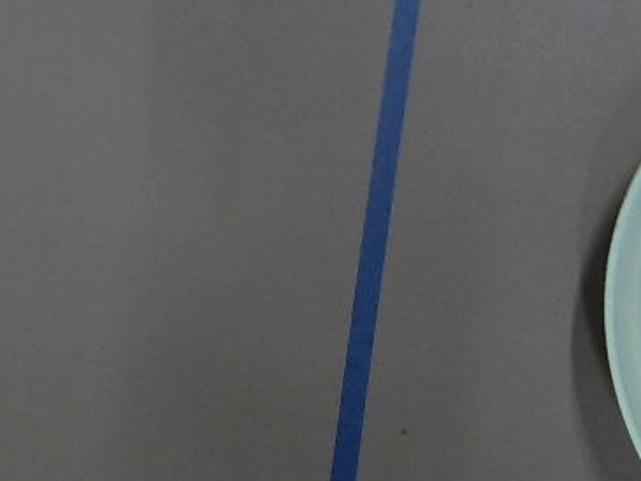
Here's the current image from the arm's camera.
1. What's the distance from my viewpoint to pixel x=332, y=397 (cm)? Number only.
32.6
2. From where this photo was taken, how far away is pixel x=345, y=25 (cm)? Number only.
32.8
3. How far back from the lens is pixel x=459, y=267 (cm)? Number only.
32.0
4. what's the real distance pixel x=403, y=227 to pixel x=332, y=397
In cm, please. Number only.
7.3
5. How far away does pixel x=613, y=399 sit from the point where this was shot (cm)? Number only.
31.2
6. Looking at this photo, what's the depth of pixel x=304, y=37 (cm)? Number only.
33.0
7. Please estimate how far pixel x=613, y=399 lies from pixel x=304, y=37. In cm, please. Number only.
18.7
